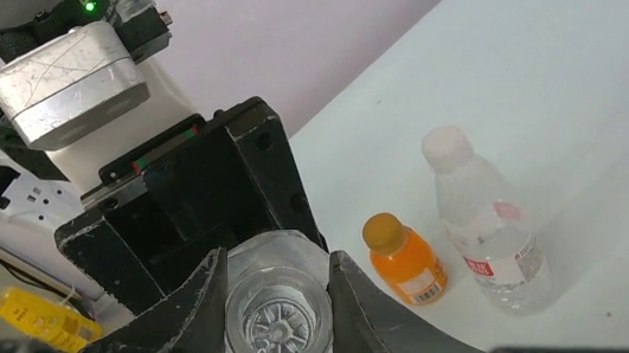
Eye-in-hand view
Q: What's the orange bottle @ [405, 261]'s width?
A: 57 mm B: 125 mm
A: A
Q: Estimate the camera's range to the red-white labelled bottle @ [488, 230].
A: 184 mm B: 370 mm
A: B
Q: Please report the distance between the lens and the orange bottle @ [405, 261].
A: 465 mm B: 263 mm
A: A
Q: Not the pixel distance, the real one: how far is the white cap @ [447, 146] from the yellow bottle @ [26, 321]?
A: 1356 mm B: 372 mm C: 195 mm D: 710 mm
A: D
